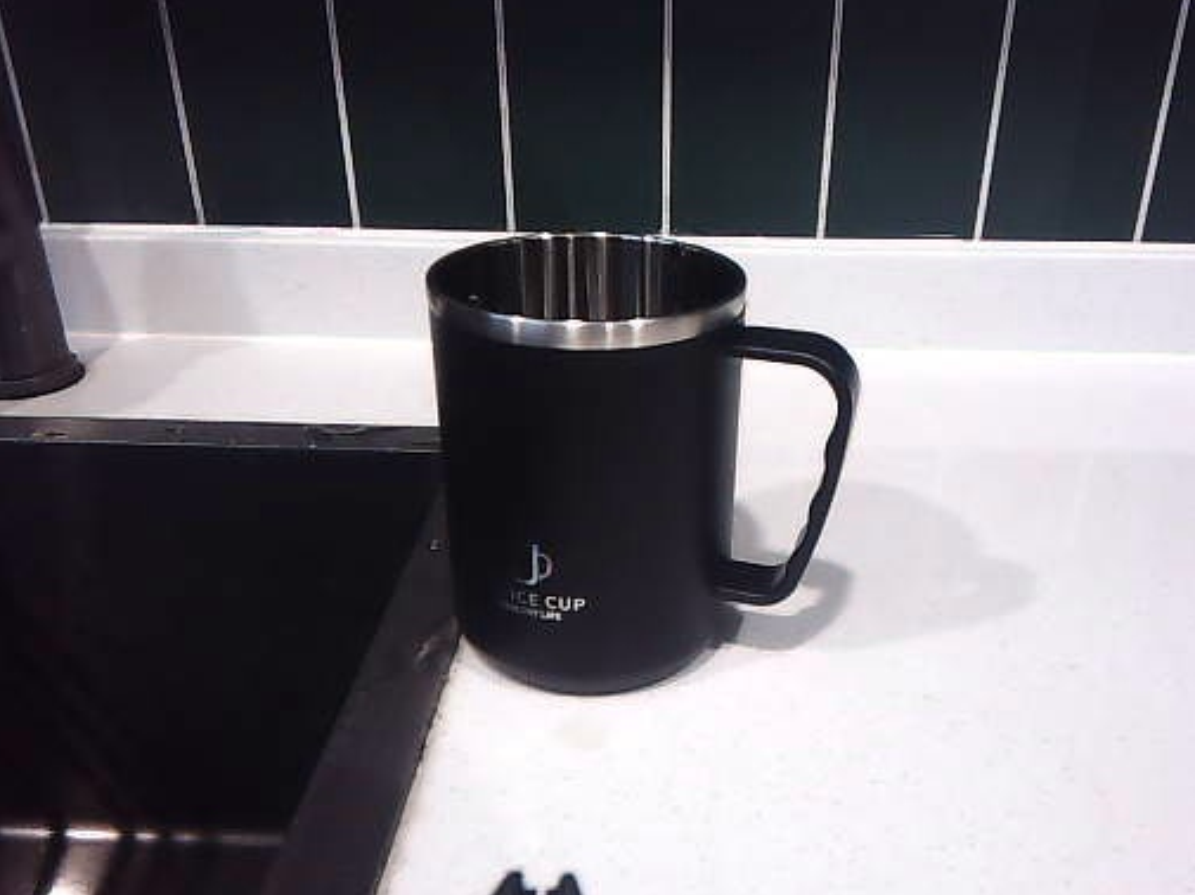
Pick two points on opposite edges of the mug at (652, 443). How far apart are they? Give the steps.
Real size ~ 12.7 cm
Edges: (635, 237), (672, 675)
Size in pixels = sqrt((672 - 635)**2 + (675 - 237)**2) = 440 px
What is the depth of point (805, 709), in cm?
29.8
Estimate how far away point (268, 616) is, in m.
0.465
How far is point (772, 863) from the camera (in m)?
0.249
